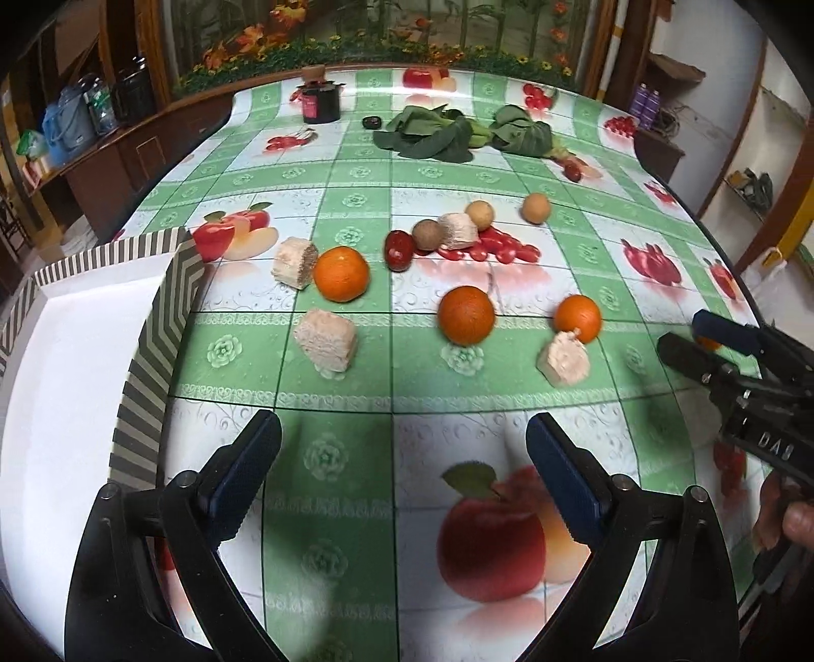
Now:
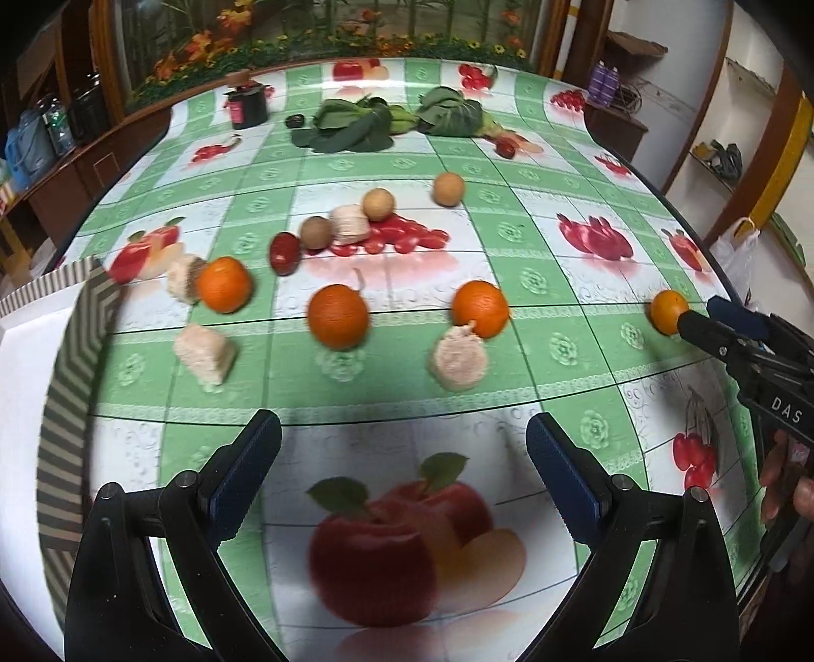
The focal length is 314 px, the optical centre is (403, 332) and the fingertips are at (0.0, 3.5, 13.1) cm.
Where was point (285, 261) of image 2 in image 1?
[402, 258]
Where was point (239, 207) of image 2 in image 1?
[333, 200]
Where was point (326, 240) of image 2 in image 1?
[437, 243]
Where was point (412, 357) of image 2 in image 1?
[524, 357]
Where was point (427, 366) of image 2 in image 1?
[537, 365]
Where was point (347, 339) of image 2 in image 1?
[475, 336]
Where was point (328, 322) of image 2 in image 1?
[464, 319]
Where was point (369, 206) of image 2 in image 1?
[475, 216]
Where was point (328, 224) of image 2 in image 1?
[441, 229]
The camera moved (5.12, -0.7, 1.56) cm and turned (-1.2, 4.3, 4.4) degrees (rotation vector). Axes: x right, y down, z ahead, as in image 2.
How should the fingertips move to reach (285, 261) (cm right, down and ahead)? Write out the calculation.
Same point in image 1: (402, 258)
Lens distortion: too large to triangulate
Estimated depth: about 17.3 cm
Right of the camera: about -7.0 cm
Down from the camera: about -4.2 cm
Offset = (right, down, depth) - fingertips = (-7.0, -4.2, 17.3) - (0.0, 3.5, 13.1) = (-7.0, -7.7, 4.2) cm
Between the fingers? no
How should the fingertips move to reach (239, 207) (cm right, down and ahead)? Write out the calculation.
Same point in image 1: (333, 200)
Lens distortion: too large to triangulate
Estimated depth: about 22.1 cm
Right of the camera: about -13.7 cm
Down from the camera: about -10.5 cm
Offset = (right, down, depth) - fingertips = (-13.7, -10.5, 22.1) - (0.0, 3.5, 13.1) = (-13.7, -14.0, 9.0) cm
Between the fingers? no
